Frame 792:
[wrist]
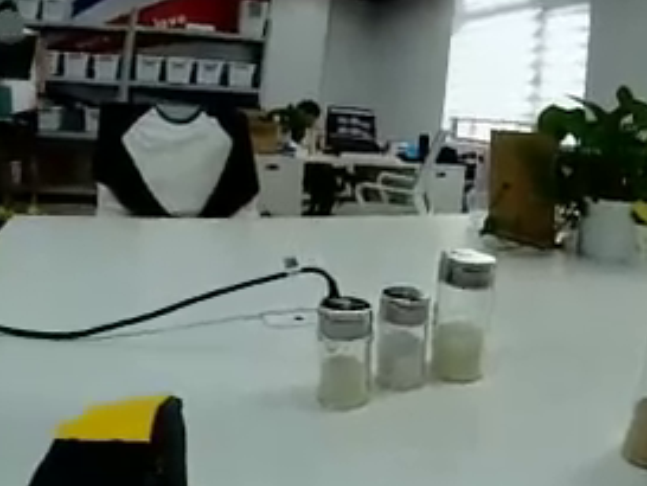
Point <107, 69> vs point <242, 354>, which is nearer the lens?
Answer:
point <242, 354>
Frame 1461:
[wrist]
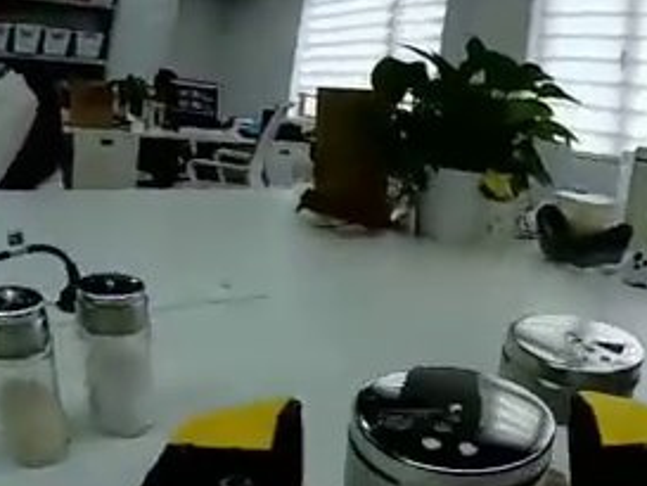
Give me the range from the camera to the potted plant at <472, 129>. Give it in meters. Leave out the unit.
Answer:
0.81
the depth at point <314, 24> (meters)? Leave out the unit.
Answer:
3.98
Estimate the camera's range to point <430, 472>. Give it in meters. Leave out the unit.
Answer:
0.10
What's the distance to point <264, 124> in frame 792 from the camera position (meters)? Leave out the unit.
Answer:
3.03
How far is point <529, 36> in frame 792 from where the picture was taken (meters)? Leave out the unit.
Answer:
3.22
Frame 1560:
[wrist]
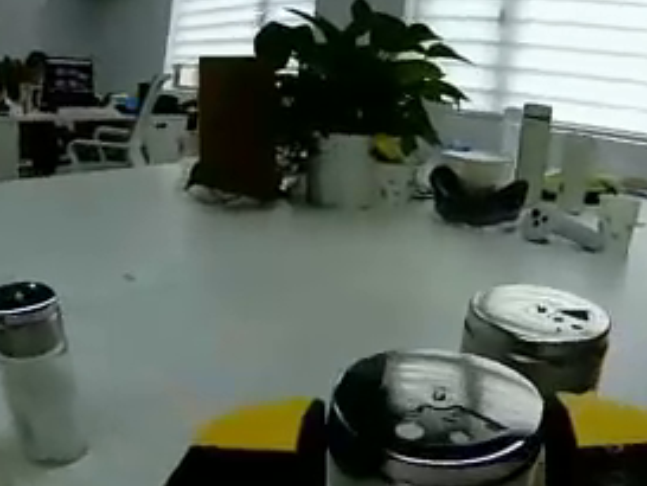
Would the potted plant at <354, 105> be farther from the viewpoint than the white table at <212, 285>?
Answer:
Yes.
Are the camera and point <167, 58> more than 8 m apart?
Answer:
No.
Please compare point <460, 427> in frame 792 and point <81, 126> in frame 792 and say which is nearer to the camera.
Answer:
point <460, 427> in frame 792
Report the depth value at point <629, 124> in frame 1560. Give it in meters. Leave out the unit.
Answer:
1.86
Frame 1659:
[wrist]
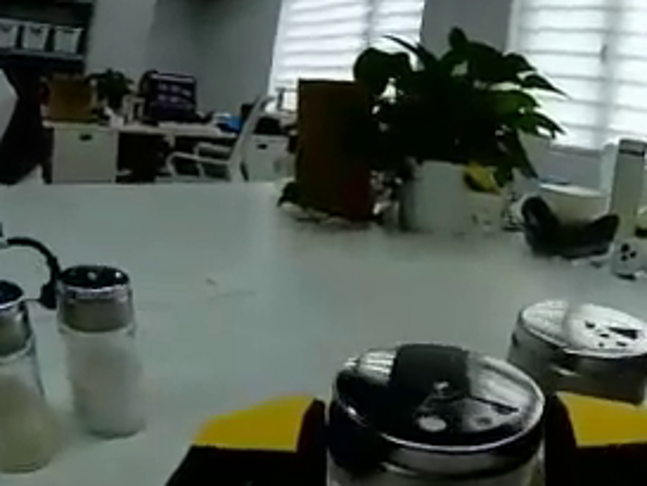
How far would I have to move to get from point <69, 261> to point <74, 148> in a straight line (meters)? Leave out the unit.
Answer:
2.29
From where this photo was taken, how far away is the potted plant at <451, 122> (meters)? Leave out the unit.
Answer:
0.81
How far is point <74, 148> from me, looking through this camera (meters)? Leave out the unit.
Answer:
2.46
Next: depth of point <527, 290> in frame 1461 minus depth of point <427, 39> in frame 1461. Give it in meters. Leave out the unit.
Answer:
-2.38
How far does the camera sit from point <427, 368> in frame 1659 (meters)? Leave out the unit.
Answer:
0.12
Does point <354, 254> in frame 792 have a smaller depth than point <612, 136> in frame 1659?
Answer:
Yes.
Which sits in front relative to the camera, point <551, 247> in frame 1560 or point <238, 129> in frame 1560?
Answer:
point <551, 247> in frame 1560
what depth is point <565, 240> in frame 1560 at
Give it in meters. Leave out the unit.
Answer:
0.73
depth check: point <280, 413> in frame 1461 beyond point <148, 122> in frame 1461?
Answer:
No.
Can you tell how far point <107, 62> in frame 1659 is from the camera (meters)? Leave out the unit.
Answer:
4.39
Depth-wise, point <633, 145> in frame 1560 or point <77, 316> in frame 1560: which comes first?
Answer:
point <77, 316> in frame 1560
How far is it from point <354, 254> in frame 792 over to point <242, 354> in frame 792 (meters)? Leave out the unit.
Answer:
0.44
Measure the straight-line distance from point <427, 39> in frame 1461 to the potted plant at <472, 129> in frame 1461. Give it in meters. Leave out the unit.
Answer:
2.49
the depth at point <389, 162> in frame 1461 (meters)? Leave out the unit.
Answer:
0.86
